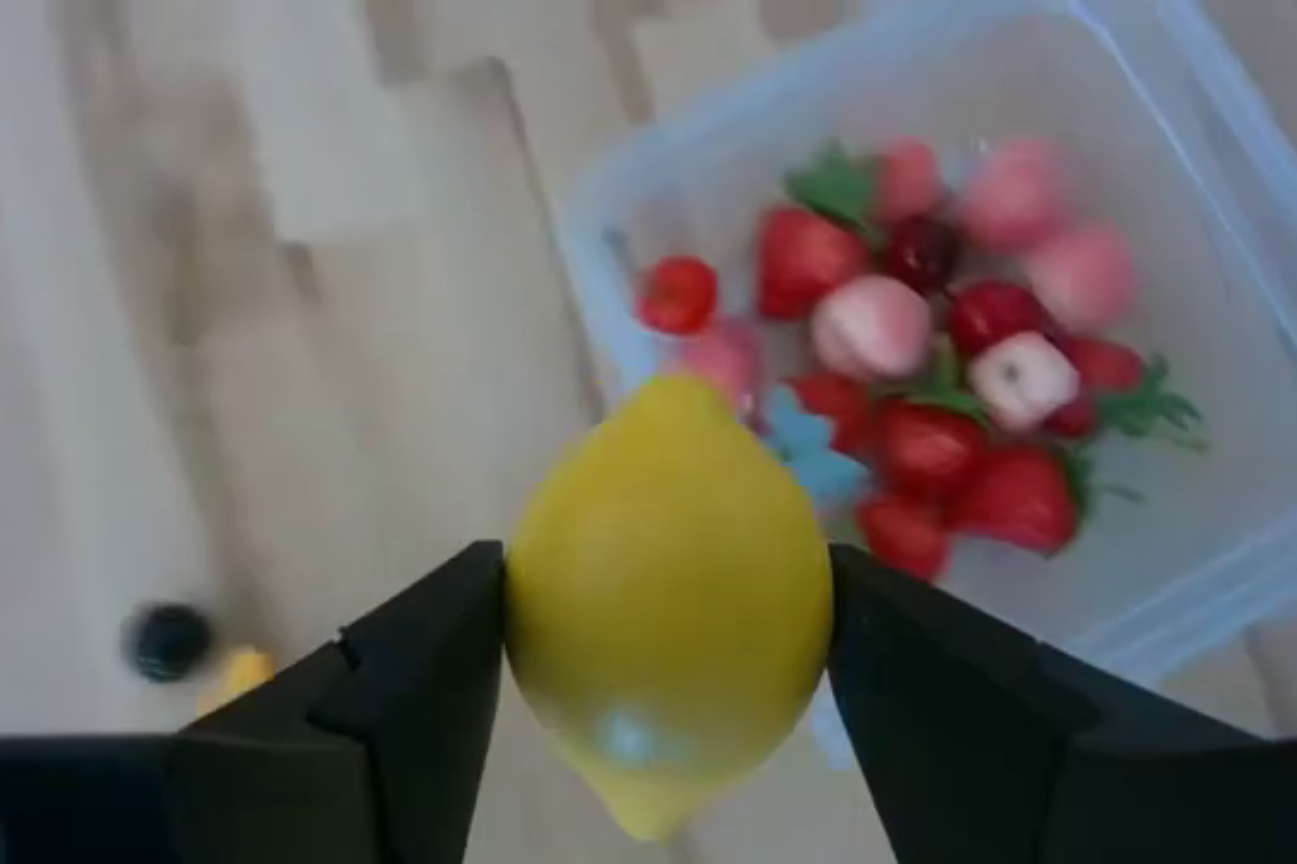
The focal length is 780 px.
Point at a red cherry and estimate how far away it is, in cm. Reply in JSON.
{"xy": [922, 256], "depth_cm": 23.0}
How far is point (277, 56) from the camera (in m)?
0.264
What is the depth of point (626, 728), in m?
0.091
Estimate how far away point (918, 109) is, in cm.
26.1
